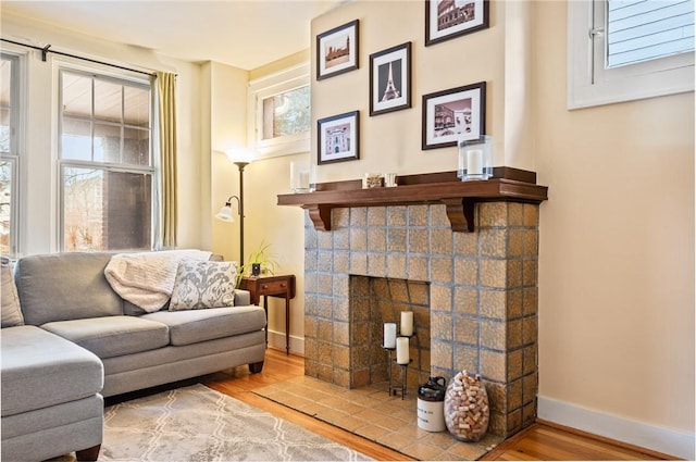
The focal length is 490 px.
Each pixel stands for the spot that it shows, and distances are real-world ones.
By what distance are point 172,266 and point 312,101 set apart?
162 cm

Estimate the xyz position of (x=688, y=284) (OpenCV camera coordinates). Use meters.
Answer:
(1.57, 0.25, 2.25)

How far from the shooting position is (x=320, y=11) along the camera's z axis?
349cm

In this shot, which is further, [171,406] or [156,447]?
[171,406]

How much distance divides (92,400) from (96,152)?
96.0 inches

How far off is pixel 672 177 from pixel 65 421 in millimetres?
2978

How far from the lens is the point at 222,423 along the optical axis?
2664 millimetres

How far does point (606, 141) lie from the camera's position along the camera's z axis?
2.49 meters

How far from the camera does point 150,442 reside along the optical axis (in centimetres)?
241

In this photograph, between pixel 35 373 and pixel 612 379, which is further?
pixel 612 379

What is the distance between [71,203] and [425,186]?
290 centimetres

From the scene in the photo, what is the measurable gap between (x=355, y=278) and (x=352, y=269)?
0.10 meters

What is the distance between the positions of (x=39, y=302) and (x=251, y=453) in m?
1.87

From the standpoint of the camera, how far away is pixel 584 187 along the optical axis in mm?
2566

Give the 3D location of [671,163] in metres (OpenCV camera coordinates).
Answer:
(1.52, -0.32, 2.29)

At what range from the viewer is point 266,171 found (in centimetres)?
448

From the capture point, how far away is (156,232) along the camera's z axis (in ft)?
14.0

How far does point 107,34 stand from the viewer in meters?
3.88

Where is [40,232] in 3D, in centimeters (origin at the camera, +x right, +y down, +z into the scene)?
(-231, 1, 367)

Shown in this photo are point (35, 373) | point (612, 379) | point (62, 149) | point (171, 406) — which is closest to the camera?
point (35, 373)

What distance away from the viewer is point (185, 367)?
3.18 m

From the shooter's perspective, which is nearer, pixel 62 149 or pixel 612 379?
pixel 612 379

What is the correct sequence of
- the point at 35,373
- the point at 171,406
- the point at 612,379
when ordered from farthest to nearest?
the point at 171,406, the point at 612,379, the point at 35,373
